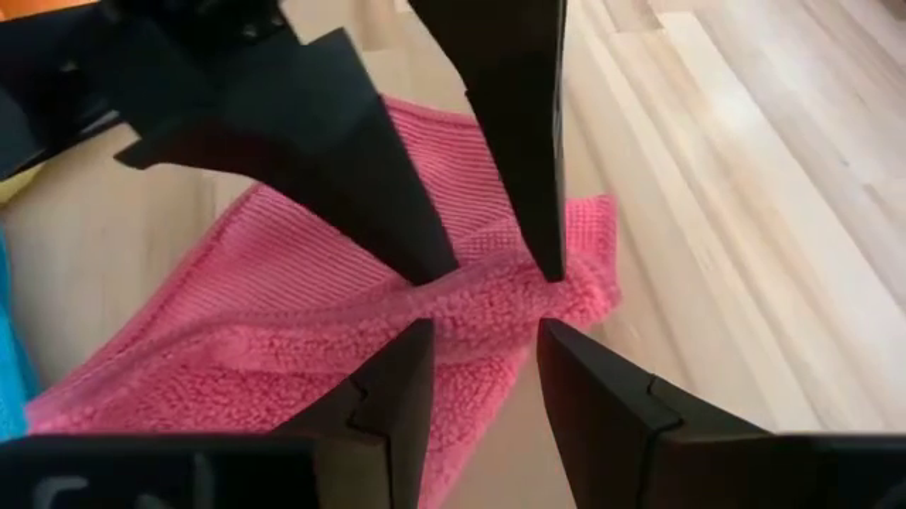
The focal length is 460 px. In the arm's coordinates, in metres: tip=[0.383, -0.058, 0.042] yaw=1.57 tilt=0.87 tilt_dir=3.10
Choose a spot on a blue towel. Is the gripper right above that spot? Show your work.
Blue towel: pixel (26, 379)
Going straight down, the gripper lands at: (489, 352)
Gap right in the image ≈ -0.137 m
Gap up in the image ≈ -0.003 m
Image right, in the arm's axes = (cos(yaw), sin(yaw)) = (cos(1.57), sin(1.57)) = (0.001, 1.000)
Image up, in the arm's axes = (-sin(yaw), cos(yaw)) = (-1.000, 0.001)
Move = gap right · image right + gap up · image up = -0.137 · (0.001, 1.000) + (-0.003) · (-1.000, 0.001) = (0.003, -0.137) m
Target = tip + move = (0.383, -0.058) + (0.003, -0.137) = (0.386, -0.195) m
Distance to move = √(0.003² + (-0.137)²) = 0.137 m
Lined up (within 0.02 m)? 0.137 ≥ 0.02, so no
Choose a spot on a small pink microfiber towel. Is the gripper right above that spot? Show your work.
Small pink microfiber towel: pixel (278, 306)
Going straight down, the gripper lands at: (489, 352)
Gap right in the image ≈ -0.063 m
Gap up in the image ≈ 0.019 m
Image right, in the arm's axes = (cos(yaw), sin(yaw)) = (cos(1.57), sin(1.57)) = (0.001, 1.000)
Image up, in the arm's axes = (-sin(yaw), cos(yaw)) = (-1.000, 0.001)
Move = gap right · image right + gap up · image up = -0.063 · (0.001, 1.000) + 0.019 · (-1.000, 0.001) = (-0.019, -0.063) m
Target = tip + move = (0.383, -0.058) + (-0.019, -0.063) = (0.364, -0.121) m
Distance to move = √((-0.019)² + (-0.063)²) = 0.066 m
Lined up (within 0.02 m)? 0.066 ≥ 0.02, so no
